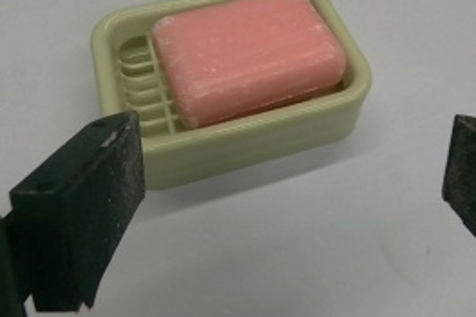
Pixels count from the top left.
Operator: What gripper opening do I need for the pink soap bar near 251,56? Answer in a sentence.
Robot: In reality, the pink soap bar near 251,56 is 53 millimeters wide.
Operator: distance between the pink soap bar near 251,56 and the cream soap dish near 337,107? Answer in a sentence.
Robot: A straight line from the pink soap bar near 251,56 to the cream soap dish near 337,107 would be 44 millimeters long.
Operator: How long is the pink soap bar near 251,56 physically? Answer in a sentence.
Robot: The physical length of the pink soap bar near 251,56 comes to roughly 75 millimeters.
